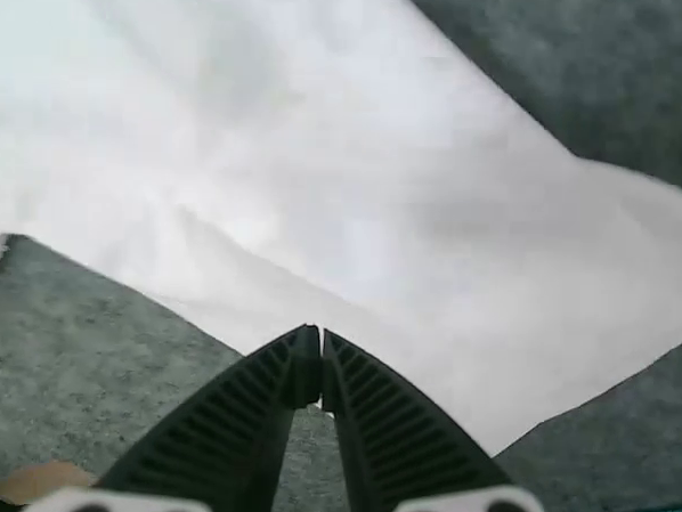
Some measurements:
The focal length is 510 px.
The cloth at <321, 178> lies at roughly 17 centimetres from the camera.
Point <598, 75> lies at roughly 15 centimetres from the camera.
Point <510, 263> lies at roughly 18 centimetres from the camera.
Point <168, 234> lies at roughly 19 centimetres from the camera.
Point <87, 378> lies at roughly 22 centimetres from the camera.
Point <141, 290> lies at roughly 20 centimetres from the camera.
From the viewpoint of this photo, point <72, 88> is 16 centimetres away.
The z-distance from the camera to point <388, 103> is 16 centimetres.
